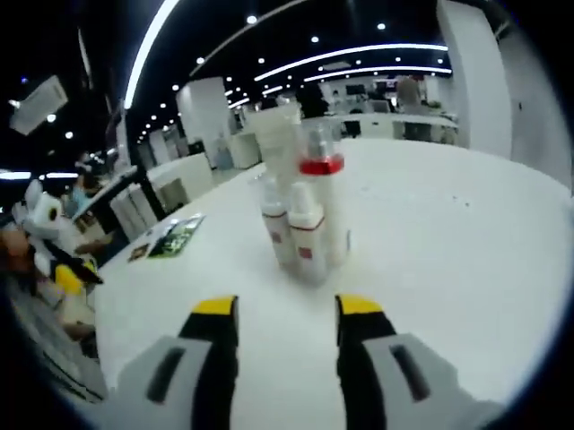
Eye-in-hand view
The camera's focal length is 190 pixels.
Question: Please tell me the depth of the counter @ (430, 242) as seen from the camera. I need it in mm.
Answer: 202 mm

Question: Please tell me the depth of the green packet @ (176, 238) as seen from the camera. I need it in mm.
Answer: 360 mm

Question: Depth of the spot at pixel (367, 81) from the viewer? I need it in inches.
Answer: 163.8 in

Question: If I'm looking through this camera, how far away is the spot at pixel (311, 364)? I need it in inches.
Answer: 4.8 in

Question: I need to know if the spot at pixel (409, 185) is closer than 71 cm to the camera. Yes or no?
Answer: yes

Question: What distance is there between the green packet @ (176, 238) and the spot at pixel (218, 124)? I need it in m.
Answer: 4.594 m

